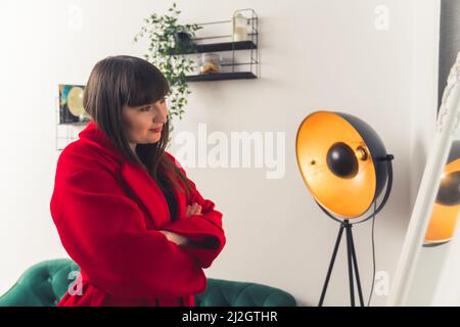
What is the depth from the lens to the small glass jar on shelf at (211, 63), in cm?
177.2
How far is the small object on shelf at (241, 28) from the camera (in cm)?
173.4
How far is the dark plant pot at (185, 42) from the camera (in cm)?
180.4
